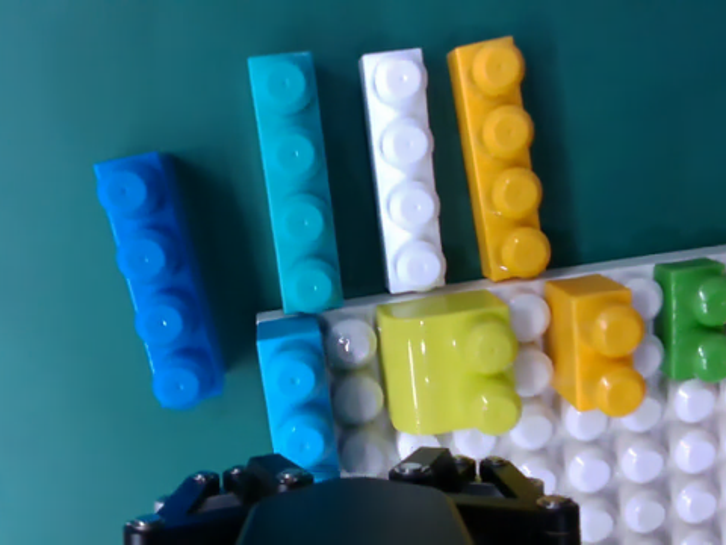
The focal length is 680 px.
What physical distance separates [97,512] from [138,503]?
23 millimetres

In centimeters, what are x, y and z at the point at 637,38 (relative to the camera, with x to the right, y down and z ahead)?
(15.4, -13.1, 38.8)

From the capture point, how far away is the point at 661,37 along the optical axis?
390mm

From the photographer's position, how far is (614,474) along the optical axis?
1.300 feet

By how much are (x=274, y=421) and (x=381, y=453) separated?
0.070 metres

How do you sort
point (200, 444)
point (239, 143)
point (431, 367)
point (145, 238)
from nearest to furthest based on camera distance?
point (145, 238), point (431, 367), point (239, 143), point (200, 444)

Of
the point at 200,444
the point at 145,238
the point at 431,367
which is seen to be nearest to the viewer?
the point at 145,238

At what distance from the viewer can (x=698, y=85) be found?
39.6 cm

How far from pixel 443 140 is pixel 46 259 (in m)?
0.226

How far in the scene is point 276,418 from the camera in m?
0.326

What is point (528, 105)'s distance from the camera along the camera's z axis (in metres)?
0.387

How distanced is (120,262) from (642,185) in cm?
29.2

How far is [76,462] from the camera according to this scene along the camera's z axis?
1.264ft

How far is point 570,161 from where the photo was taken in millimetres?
395

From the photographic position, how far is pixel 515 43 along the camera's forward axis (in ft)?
1.246

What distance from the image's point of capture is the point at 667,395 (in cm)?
39.3

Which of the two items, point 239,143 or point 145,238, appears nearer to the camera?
point 145,238

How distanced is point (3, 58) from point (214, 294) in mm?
159

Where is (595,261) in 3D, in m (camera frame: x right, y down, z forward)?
(0.138, -0.007, 0.407)

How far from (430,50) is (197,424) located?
0.808 ft

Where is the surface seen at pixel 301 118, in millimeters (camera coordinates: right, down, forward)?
(-29, -73, 325)

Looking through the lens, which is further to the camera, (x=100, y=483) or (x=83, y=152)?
(x=100, y=483)
